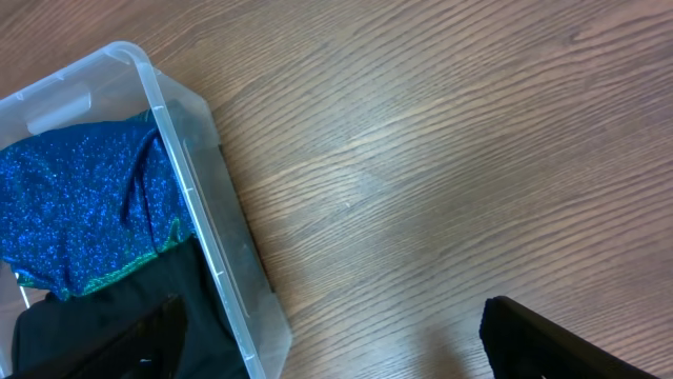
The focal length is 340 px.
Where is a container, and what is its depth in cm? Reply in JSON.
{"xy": [110, 85], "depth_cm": 36.2}
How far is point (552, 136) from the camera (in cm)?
37.8
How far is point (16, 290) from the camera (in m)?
0.381
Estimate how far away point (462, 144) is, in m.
0.395
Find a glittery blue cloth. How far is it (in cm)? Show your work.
Position in the image: (95, 214)
Opposite edges: (56, 130), (112, 283)
Size in the image = √((112 − 56)² + (283 − 130)²) = 163 px
Real size ≈ 17.1 cm
Depth = focal length × real size / size in the image = 340 × 17.1 / 163 = 35.7 cm
